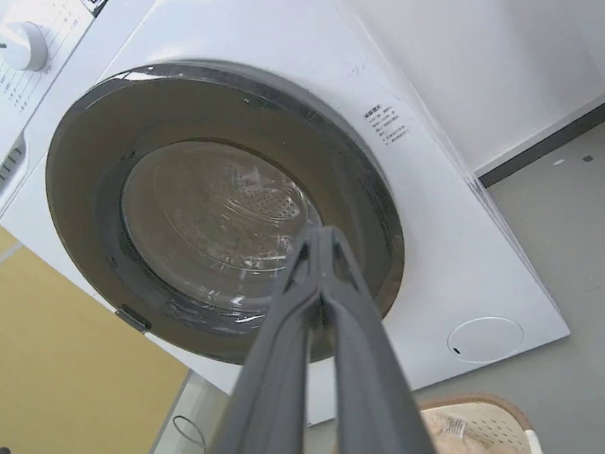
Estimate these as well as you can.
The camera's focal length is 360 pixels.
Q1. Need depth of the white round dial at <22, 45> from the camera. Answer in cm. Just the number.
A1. 40.3

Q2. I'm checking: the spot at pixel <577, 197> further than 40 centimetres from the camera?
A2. yes

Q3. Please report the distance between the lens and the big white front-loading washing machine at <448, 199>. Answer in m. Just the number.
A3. 0.428

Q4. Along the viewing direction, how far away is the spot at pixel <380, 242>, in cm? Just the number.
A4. 42.3

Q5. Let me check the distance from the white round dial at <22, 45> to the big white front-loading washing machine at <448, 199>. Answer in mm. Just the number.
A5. 531

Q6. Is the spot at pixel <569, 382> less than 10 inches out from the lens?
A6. no

